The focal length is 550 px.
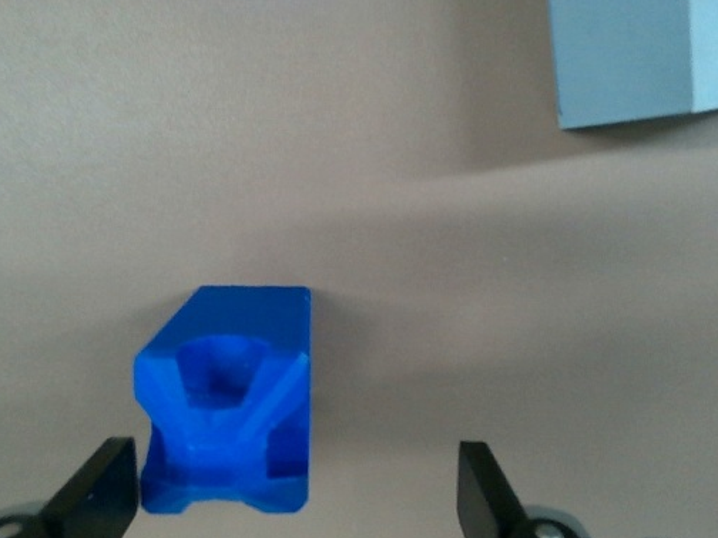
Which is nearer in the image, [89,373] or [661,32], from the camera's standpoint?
[661,32]

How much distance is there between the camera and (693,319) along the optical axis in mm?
237

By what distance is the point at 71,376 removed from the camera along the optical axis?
218 millimetres

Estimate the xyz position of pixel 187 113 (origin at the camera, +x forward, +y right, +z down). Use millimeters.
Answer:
(203, -65, -59)

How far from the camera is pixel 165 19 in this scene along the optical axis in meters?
0.20

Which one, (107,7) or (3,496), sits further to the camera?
(3,496)

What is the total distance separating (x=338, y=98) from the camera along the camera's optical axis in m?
0.21

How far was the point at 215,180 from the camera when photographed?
209 millimetres

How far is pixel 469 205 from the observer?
8.63 inches

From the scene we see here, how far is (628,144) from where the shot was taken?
22.0cm

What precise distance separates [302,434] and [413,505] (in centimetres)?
12.0

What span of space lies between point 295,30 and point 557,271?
0.462 feet

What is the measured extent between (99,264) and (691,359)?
0.25 m

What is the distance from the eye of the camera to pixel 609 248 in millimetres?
228

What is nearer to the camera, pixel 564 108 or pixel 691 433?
pixel 564 108

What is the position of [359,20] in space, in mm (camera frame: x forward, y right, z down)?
(203, 0, -93)

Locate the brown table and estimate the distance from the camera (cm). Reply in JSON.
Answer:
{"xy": [50, 123], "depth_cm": 20.0}

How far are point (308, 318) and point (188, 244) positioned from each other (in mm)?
64
